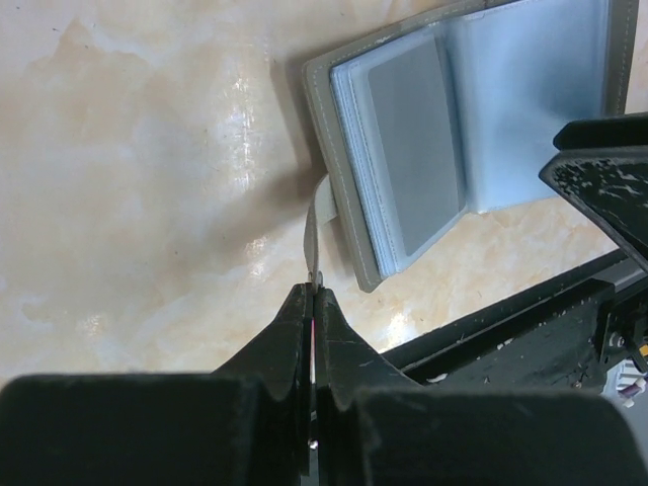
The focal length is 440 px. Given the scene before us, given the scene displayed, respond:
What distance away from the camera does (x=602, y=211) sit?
16.3cm

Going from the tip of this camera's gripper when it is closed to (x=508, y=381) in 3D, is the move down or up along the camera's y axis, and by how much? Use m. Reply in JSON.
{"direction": "down", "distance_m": 0.081}

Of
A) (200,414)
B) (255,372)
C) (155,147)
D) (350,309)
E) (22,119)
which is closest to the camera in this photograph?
(200,414)

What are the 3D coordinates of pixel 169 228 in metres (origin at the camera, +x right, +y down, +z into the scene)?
(-0.057, -0.005, 0.158)

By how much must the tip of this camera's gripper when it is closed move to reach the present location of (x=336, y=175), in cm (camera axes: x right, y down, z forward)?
(0.9, -4.6, 2.6)

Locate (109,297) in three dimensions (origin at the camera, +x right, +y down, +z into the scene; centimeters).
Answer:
(-7.7, 1.9, 15.4)

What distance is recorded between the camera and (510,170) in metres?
0.215

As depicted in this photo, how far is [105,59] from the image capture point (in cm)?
13.3

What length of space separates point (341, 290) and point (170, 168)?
9.9 centimetres

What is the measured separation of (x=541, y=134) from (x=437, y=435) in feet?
0.682

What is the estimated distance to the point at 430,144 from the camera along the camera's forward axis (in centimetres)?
20.1

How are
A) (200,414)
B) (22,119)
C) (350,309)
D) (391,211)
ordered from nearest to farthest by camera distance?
1. (200,414)
2. (22,119)
3. (391,211)
4. (350,309)

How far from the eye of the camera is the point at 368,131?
0.568 feet

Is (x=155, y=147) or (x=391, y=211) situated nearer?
(x=155, y=147)

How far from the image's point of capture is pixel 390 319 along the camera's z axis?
237 millimetres

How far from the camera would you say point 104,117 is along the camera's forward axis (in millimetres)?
137

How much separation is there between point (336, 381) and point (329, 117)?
11.6cm

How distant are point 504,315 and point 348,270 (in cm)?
15.1

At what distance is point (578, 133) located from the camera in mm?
183

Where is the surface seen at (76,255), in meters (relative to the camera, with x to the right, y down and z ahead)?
(-0.083, 0.004, 0.144)

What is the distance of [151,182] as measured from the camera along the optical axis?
0.494 ft

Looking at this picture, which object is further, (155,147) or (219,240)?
(219,240)

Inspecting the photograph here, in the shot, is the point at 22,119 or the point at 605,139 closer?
the point at 22,119

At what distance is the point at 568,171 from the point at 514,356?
189mm

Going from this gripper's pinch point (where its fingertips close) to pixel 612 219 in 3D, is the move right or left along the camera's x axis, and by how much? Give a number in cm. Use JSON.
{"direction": "right", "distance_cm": 10.9}

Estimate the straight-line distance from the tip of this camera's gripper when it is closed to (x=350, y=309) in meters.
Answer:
0.073

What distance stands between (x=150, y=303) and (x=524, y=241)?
0.231 m
